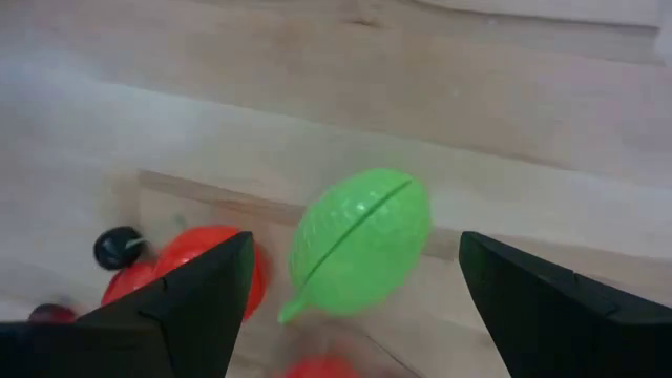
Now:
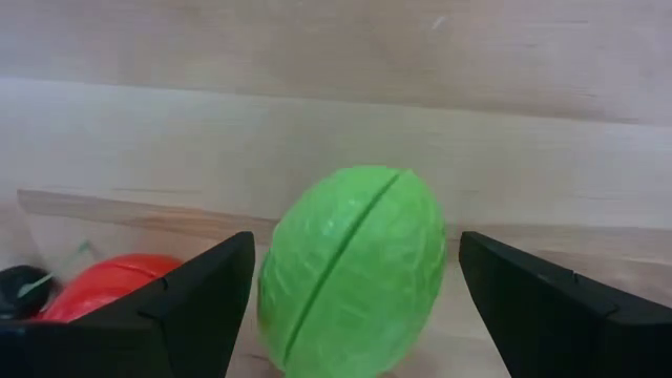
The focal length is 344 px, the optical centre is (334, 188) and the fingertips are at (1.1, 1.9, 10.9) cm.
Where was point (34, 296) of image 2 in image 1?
[131, 251]
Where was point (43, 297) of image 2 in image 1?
[137, 253]
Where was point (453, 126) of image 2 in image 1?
[452, 159]
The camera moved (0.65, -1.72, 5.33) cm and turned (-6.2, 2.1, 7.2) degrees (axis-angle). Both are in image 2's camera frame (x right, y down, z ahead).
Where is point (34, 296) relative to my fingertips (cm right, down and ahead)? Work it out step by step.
In image 1: (131, 251)
Lens distortion: small
Corrected for the turn = (131, 251) rotated by (6.2, -2.1, -7.2) degrees = (125, 240)
Disparity in x = 125 − 34 = 91 px
Pixels from centre = 125 − 334 = -209 px
Depth = (focal length × move right − pixels from centre × move ahead) ÷ disparity = (344 × 0.65 − (-209) × 5.33) ÷ 91 = (223.6 − (-1113.97)) ÷ 91 = 1337.57 ÷ 91 = 14.7 cm
Right of the camera ≈ -13.0 cm
Down from the camera ≈ 4.7 cm
Offset = (right, down, depth) − fingertips = (-13.0, 4.7, 14.7) − (1.1, 1.9, 10.9) = (-14.1, 2.8, 3.8) cm
Between the fingers? no
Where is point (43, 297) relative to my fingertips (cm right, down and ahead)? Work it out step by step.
In image 1: (137, 253)
Lens distortion: small
Corrected for the turn = (137, 253) rotated by (6.2, -2.1, -7.2) degrees = (131, 241)
Disparity in x = 131 − 43 = 88 px
Pixels from centre = 131 − 334 = -203 px
Depth = (focal length × move right − pixels from centre × move ahead) ÷ disparity = (344 × 0.65 − (-203) × 5.33) ÷ 88 = (223.6 − (-1081.99)) ÷ 88 = 1305.59 ÷ 88 = 14.8 cm
Right of the camera ≈ -12.7 cm
Down from the camera ≈ 4.8 cm
Offset = (right, down, depth) − fingertips = (-12.7, 4.8, 14.8) − (1.1, 1.9, 10.9) = (-13.8, 2.9, 3.9) cm
Between the fingers? no
